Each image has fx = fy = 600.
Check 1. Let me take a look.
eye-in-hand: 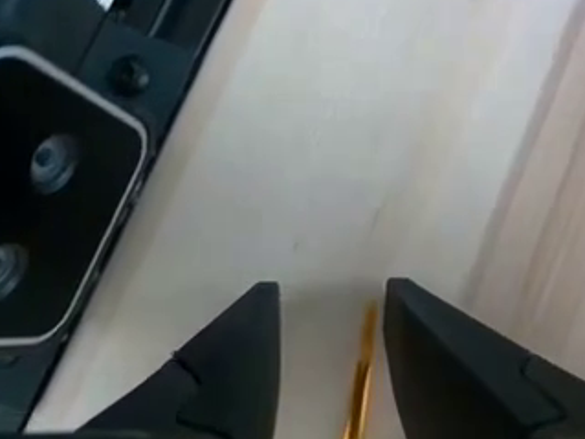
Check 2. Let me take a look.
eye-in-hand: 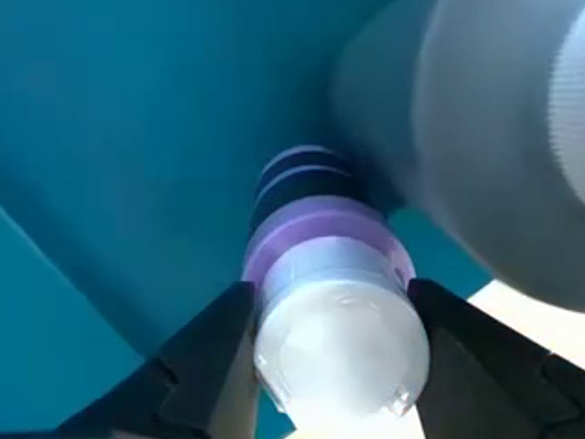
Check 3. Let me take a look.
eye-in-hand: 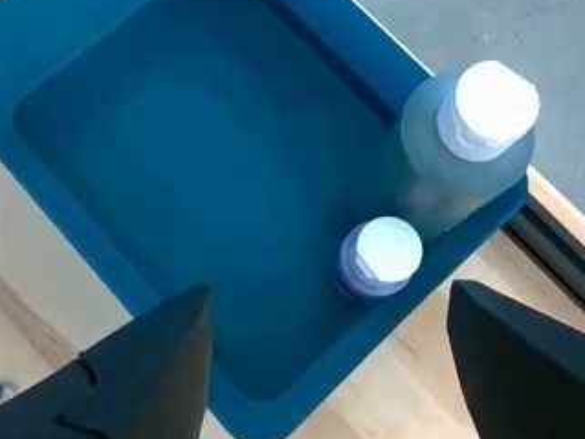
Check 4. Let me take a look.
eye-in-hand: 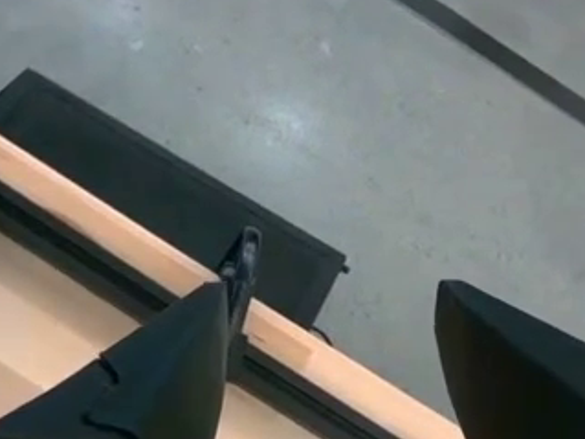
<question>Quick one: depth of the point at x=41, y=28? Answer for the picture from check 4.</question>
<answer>1.248 m</answer>
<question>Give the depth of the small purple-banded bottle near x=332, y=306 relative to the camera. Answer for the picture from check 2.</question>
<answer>0.088 m</answer>
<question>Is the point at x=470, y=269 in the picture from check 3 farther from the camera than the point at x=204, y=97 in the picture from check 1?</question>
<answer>yes</answer>
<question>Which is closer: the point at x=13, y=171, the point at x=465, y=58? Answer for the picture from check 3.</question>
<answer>the point at x=13, y=171</answer>
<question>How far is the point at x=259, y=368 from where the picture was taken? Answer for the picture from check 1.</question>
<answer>0.081 m</answer>
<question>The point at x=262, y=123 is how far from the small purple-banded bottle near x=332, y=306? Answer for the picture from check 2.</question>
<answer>0.121 m</answer>
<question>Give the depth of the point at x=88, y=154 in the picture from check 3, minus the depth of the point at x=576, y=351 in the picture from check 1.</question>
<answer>0.261 m</answer>
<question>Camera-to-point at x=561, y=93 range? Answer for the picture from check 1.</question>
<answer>0.097 m</answer>
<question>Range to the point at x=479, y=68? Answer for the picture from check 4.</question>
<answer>1.491 m</answer>
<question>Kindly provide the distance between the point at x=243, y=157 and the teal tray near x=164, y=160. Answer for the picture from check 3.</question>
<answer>0.046 m</answer>
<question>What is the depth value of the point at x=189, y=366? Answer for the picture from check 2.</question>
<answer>0.073 m</answer>
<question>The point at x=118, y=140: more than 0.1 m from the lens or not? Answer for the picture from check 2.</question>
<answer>yes</answer>
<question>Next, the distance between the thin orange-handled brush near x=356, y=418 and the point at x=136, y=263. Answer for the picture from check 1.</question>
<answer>0.047 m</answer>
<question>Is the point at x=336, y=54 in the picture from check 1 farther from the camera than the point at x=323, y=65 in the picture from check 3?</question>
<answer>no</answer>
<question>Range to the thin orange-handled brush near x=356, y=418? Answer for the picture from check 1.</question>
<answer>0.101 m</answer>
